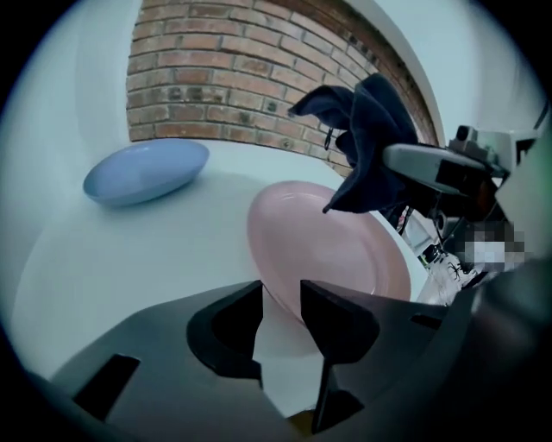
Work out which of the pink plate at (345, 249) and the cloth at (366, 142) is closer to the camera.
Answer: the cloth
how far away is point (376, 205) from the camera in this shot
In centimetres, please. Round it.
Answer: 12 centimetres
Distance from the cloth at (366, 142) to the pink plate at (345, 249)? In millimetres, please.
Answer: 157 millimetres
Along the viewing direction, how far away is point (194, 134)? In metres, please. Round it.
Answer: 0.36 metres
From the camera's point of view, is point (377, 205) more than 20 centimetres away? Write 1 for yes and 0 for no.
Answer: 0
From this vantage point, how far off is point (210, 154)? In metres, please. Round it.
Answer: 0.31 metres
